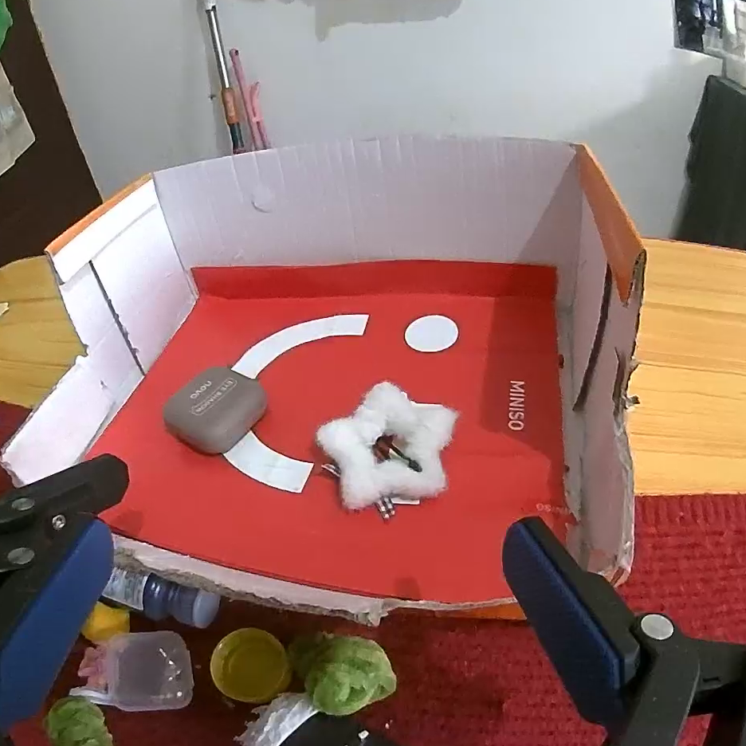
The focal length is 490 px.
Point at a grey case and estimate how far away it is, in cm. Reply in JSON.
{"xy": [221, 403], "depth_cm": 25.5}
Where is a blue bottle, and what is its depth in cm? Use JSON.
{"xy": [159, 598], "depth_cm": 18.0}
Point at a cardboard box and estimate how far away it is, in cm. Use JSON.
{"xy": [532, 202], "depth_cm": 24.3}
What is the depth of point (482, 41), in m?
0.889
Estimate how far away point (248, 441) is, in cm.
25.7
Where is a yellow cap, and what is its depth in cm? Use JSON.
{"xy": [249, 662], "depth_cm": 16.6}
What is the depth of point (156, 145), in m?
1.352
